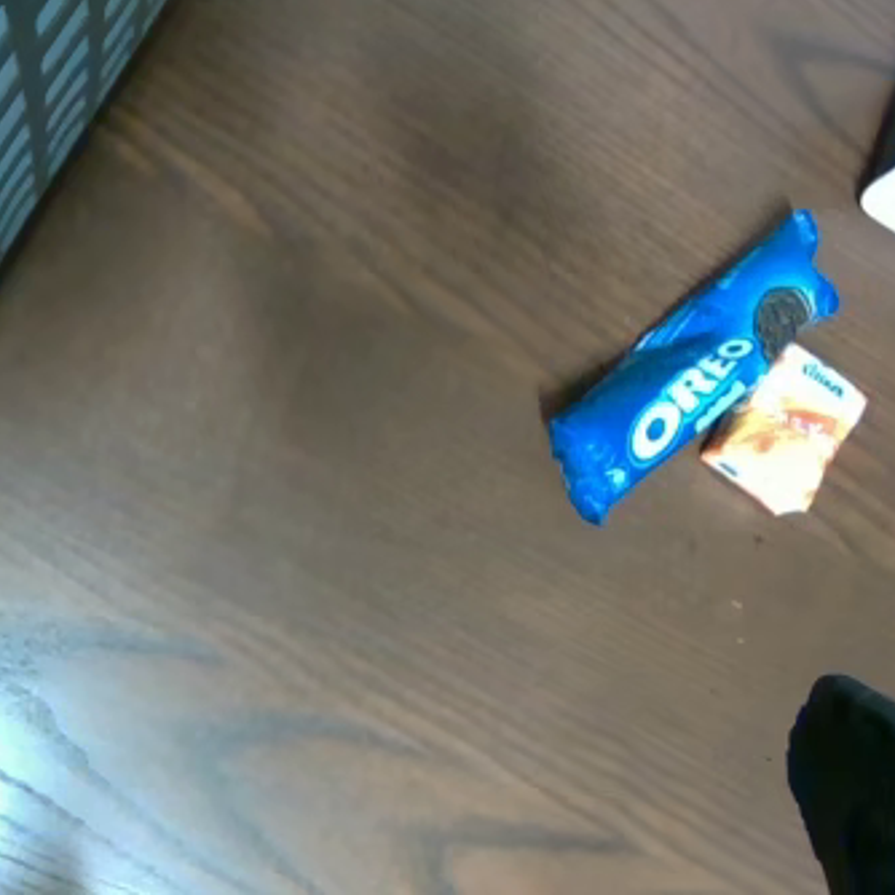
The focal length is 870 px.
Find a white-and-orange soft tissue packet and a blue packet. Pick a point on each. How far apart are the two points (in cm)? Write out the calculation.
White-and-orange soft tissue packet: pixel (775, 443), depth ≈ 42.2 cm
Blue packet: pixel (692, 371), depth ≈ 40.9 cm
Gap across the image ≈ 5.7 cm
Depth gap = 42.2 - 40.9 = 1.3 cm
Distance = √(gap across the image² + depth gap²) = √(5.7² + 1.3²) = 5.8 cm
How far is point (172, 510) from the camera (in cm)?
38.2
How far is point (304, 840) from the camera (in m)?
0.377
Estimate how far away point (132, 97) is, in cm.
40.1
